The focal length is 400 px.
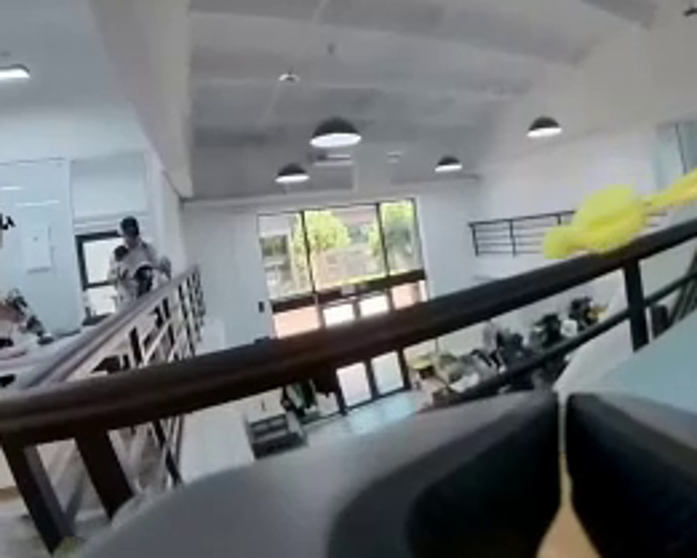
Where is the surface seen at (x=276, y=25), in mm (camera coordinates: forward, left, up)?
(4115, 967, 2580)

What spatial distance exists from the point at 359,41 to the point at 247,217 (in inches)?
142.39

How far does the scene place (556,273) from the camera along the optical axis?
0.96m

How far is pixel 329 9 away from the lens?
388.8 centimetres

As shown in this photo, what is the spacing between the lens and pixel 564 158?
548.5cm

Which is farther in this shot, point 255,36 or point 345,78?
point 345,78

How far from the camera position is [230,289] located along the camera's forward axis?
725.4 centimetres

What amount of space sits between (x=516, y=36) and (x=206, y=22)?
3.70 metres

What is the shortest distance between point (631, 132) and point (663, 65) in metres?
1.11

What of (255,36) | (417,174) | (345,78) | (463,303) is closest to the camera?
(463,303)

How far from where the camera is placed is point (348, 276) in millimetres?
7308

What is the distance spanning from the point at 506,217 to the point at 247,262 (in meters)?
4.41

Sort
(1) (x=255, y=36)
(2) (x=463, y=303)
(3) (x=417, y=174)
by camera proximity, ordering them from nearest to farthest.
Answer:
(2) (x=463, y=303) → (1) (x=255, y=36) → (3) (x=417, y=174)

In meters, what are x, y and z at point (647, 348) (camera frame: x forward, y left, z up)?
(0.887, -0.757, -0.226)

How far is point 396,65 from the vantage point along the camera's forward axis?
505.2 centimetres

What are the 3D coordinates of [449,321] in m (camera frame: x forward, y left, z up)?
(0.872, -0.208, -0.095)

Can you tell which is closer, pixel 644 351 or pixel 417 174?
pixel 644 351

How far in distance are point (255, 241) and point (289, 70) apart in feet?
9.91

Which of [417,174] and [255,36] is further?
[417,174]

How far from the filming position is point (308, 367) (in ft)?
2.60

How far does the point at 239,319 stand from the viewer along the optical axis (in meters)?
7.34

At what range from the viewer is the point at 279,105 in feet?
19.45

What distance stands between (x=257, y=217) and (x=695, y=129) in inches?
279.26
